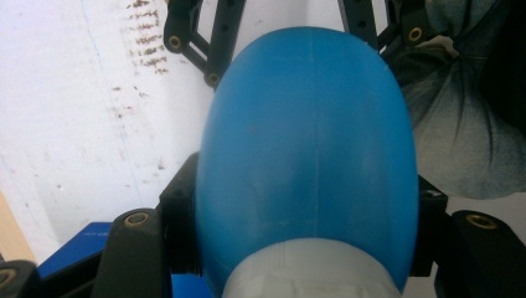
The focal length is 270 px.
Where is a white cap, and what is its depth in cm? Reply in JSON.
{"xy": [309, 267], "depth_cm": 5.5}
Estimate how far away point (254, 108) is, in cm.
7.1
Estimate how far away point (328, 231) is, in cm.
6.6
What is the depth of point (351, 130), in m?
0.07
